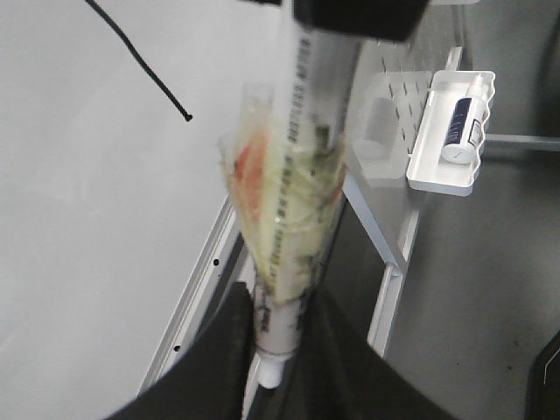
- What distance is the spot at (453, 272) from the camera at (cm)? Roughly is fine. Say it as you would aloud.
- Ninety-nine centimetres.
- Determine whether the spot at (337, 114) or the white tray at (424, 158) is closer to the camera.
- The spot at (337, 114).
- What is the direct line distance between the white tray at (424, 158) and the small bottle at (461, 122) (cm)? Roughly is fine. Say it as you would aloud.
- Seven centimetres.
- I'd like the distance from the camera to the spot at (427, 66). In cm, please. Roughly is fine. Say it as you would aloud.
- Sixty-four centimetres.
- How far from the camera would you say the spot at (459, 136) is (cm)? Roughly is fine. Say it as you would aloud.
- Fifty-eight centimetres.
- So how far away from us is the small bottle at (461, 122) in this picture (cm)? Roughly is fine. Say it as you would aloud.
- Fifty-nine centimetres.
